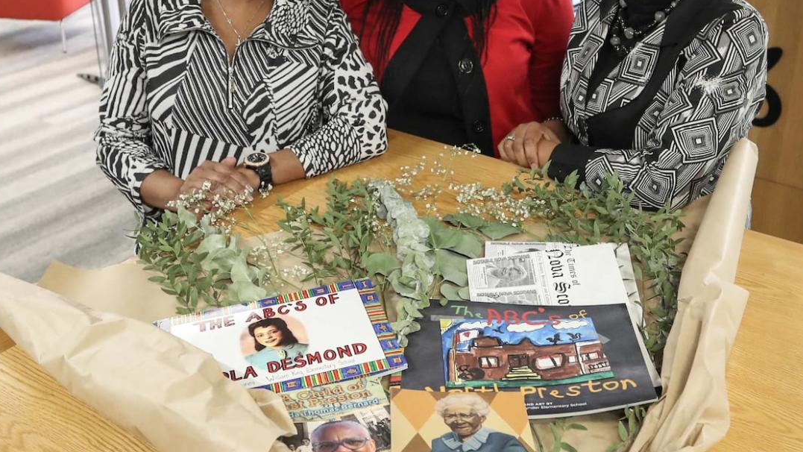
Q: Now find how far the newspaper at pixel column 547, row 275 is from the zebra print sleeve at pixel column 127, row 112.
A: 0.73 meters
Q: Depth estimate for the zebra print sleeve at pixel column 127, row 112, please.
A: 2.04 meters
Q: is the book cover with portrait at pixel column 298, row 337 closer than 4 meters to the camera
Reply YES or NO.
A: YES
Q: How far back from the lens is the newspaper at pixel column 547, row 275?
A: 1.70 meters
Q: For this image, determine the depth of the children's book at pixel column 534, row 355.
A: 1.57 meters
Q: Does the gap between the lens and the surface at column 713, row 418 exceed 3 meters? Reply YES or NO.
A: NO
